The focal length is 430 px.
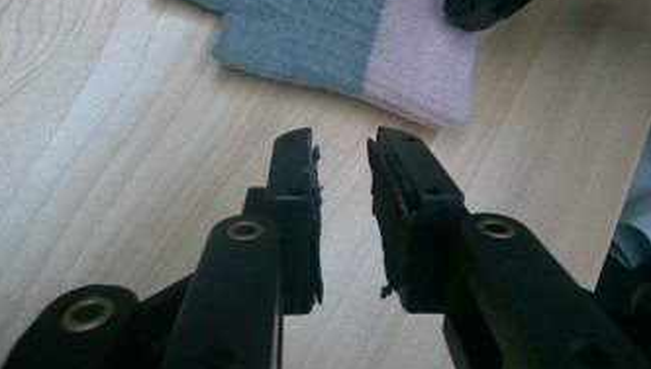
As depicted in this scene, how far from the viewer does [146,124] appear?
0.557ft

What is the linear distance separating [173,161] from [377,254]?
0.308ft

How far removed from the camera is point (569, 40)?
0.820ft

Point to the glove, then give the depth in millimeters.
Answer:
[322,10], 196 millimeters

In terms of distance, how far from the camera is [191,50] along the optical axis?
182mm

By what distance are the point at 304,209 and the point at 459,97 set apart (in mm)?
146

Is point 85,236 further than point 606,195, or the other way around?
point 606,195

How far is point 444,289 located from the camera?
0.085 m

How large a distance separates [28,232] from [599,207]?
10.41 inches

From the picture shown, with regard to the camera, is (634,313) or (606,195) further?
(606,195)

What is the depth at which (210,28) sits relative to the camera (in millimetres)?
187

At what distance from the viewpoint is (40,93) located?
0.527 ft

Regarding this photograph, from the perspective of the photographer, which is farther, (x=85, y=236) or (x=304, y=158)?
(x=85, y=236)

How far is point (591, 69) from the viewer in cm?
25.0

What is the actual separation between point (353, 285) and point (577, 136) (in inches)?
6.06

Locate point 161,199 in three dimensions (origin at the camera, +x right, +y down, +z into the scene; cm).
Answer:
(-6.4, 0.6, 16.6)

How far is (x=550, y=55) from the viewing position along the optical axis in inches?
9.55

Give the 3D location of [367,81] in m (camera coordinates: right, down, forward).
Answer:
(0.019, -0.046, 0.190)
